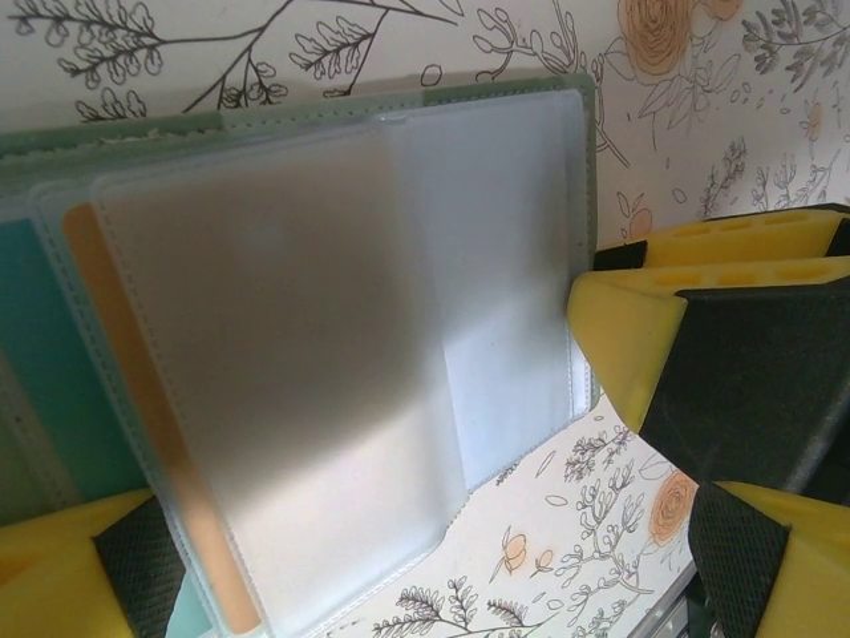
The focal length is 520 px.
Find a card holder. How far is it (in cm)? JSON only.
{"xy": [316, 309], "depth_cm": 9.9}
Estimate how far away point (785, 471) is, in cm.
10.5
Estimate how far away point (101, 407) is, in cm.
8.8
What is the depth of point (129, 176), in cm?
7.7
